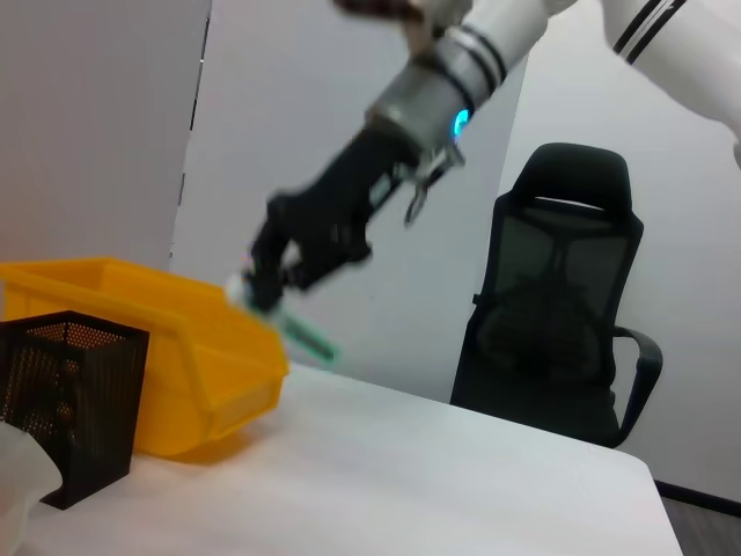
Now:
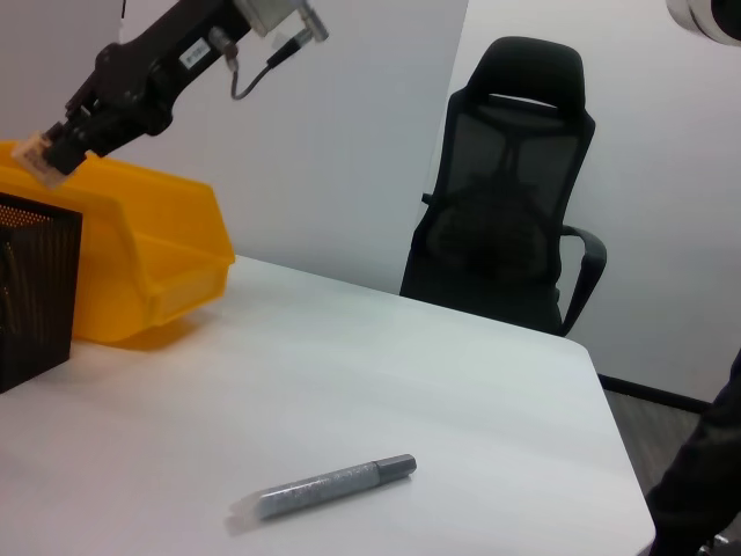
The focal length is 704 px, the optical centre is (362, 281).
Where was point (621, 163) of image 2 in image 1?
[672, 264]
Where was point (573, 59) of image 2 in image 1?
[618, 163]
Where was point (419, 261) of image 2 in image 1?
[468, 361]
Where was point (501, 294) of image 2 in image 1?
[554, 397]
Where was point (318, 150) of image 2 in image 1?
[370, 259]
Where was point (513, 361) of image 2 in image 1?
[571, 478]
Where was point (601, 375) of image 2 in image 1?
[663, 484]
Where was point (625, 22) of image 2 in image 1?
[669, 127]
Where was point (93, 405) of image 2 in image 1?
[150, 524]
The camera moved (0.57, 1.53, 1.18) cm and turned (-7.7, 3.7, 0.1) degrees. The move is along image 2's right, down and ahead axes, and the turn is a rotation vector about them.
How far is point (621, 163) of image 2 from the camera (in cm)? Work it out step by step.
In image 1: (672, 264)
Lens distortion: small
With the camera's turn undone = (672, 264) rotated by (7.7, -3.7, -0.1) degrees = (622, 170)
Shift in y = 170 − 163 = 7 px, too small to triangulate
Estimated depth ≈ 258.4 cm
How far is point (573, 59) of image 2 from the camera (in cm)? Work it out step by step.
In image 1: (618, 163)
Lens distortion: small
With the camera's turn undone = (618, 163) rotated by (7.7, -3.7, -0.1) degrees = (575, 66)
Shift in y = 66 − 59 = 7 px, too small to triangulate
Estimated depth ≈ 221.7 cm
